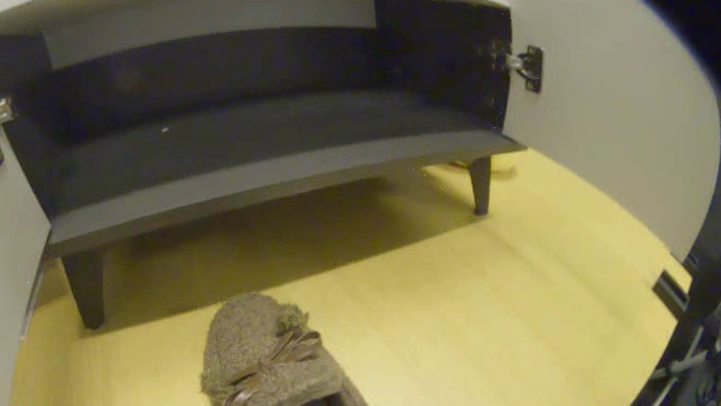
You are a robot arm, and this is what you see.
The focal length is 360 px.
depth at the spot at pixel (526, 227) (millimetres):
417
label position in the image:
Label not found.
